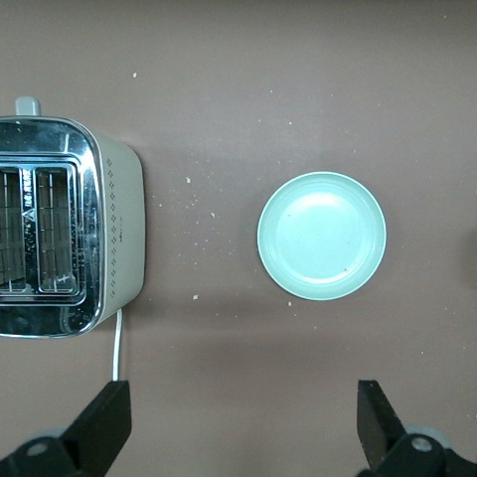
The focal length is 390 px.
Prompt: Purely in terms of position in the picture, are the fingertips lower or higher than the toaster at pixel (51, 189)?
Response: Lower

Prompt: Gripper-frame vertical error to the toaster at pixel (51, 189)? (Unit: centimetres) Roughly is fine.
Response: Up 10 centimetres

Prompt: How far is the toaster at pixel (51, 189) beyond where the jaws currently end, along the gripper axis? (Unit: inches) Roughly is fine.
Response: 11 inches

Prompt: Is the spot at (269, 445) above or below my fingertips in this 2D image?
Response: Below

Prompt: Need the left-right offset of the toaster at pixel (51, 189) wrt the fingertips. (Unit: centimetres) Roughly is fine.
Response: Left 24 centimetres

